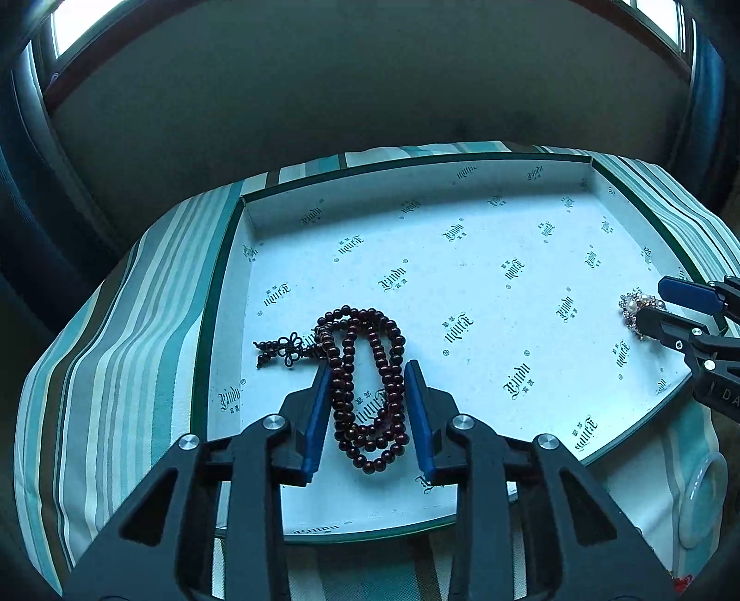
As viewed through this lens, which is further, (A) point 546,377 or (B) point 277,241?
(B) point 277,241

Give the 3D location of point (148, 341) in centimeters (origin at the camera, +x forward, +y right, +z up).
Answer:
(17.1, -17.3, -3.3)

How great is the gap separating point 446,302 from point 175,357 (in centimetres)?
17.8

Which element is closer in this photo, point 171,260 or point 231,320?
point 231,320

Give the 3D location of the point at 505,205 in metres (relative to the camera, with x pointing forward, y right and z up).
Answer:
(0.207, 0.112, 0.078)

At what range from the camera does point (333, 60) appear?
0.378 metres

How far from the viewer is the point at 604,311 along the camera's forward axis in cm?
13.9

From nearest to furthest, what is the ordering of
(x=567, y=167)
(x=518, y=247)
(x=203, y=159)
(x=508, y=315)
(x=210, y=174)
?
(x=508, y=315)
(x=518, y=247)
(x=567, y=167)
(x=203, y=159)
(x=210, y=174)

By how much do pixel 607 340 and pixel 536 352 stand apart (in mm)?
56

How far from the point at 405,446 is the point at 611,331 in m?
0.144

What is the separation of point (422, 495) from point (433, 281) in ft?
0.387

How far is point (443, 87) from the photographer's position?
1.460 feet

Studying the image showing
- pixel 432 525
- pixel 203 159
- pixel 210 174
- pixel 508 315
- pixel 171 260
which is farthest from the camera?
pixel 210 174

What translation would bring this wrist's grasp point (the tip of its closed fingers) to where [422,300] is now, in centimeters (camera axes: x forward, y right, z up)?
(3.0, 3.0, 3.4)

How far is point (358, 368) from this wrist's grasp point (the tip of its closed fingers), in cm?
1.0

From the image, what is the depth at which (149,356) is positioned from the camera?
0.159m

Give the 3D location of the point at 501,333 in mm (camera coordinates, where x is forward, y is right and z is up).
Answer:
(142, 71, -18)

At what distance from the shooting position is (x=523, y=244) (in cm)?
17.9

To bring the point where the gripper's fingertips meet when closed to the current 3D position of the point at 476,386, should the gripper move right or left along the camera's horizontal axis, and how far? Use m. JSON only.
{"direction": "right", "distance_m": 0.052}

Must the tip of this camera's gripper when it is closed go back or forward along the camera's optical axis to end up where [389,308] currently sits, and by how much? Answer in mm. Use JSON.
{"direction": "forward", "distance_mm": 30}

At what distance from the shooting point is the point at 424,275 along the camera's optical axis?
0.172 meters

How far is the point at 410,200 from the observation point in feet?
0.704

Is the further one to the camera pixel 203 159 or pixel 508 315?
pixel 203 159

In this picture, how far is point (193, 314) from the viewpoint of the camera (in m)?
0.191

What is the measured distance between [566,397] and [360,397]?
10.7 cm

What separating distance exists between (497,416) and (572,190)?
23.9cm

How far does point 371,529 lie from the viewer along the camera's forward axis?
3.60 inches
